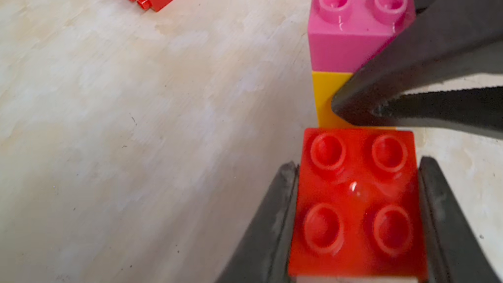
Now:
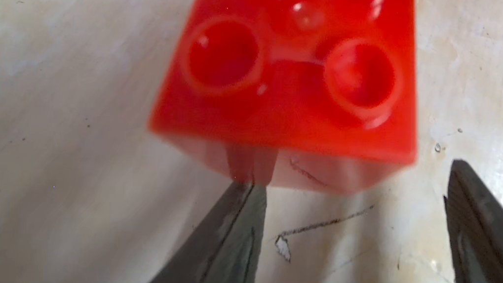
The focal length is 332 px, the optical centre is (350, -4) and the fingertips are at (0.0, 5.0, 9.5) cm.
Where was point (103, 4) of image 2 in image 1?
[184, 142]
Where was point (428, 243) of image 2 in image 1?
out of view
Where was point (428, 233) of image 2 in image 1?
out of view
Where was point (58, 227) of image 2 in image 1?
out of view
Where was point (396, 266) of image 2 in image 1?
out of view
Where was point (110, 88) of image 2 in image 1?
[193, 216]
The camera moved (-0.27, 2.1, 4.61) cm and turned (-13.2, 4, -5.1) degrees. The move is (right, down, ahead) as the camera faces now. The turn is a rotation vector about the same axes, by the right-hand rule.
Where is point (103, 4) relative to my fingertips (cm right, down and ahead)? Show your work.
Same point in image 1: (184, 142)
Lens distortion: small
With the camera's turn undone = (184, 142) rotated by (13.2, -4, 5.1) degrees = (157, 46)
Parallax in x = 157 - 103 = 54 px
Pixels from centre = 157 - 350 = -193 px
Depth = (focal length × move right - pixels from centre × move ahead) / parallax = (332 × (-0.27) - (-193) × 4.61) / 54 = (-89.64 - (-889.73)) / 54 = 800.09 / 54 = 14.8 cm
Right of the camera = (x - centre x) × depth / focal length = (103 - 350) × 14.8 / 332 = -11.0 cm
Down from the camera = (y - centre y) × depth / focal length = (4 - (-4)) × 14.8 / 332 = 0.4 cm
Offset = (right, down, depth) - fingertips = (-11.0, 0.4, 14.8) - (0.0, 5.0, 9.5) = (-11.0, -4.6, 5.3) cm
Between the fingers? no
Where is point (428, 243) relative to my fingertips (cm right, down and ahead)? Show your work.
Same point in image 1: out of view, so can't triangulate
Depth ≈ 11.7 cm
Right of the camera ≈ 2.7 cm
Down from the camera ≈ 8.2 cm
Offset = (right, down, depth) - fingertips = (2.7, 8.2, 11.7) - (0.0, 5.0, 9.5) = (2.7, 3.2, 2.2) cm
Between the fingers? no
